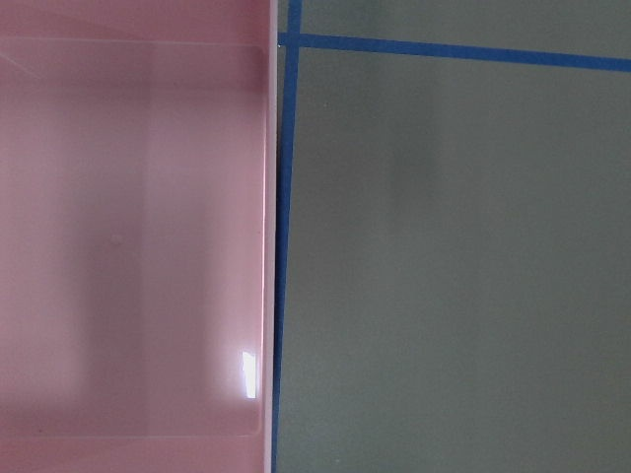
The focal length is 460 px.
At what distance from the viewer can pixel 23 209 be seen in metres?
0.34

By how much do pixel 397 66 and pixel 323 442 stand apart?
0.30 metres

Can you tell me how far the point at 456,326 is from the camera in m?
0.37

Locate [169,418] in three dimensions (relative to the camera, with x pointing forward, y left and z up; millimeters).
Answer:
(353, 114, -142)

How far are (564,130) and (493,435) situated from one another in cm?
25.3

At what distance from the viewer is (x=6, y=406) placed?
345mm

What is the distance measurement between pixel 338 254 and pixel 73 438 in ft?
0.81

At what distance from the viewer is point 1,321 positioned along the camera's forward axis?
13.51 inches

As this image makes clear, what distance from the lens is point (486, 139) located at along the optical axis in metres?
0.36

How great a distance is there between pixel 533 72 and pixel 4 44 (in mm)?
407

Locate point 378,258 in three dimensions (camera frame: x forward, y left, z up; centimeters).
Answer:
(36.1, -4.9, -1.9)

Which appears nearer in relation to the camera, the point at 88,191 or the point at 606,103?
the point at 88,191

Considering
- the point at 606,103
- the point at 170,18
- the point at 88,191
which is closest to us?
the point at 170,18

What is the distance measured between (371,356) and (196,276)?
151 millimetres

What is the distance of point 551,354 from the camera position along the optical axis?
37.1 cm

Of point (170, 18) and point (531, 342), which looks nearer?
point (170, 18)

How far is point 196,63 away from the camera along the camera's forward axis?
34.6 centimetres

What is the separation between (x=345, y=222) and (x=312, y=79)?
11.4 cm

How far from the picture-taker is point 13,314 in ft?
1.13

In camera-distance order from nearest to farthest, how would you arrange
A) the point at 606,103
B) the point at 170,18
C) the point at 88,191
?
the point at 170,18 → the point at 88,191 → the point at 606,103

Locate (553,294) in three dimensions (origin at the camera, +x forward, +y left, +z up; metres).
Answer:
(0.370, -0.192, -0.048)

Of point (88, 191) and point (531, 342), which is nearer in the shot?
point (88, 191)

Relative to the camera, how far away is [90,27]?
325 millimetres
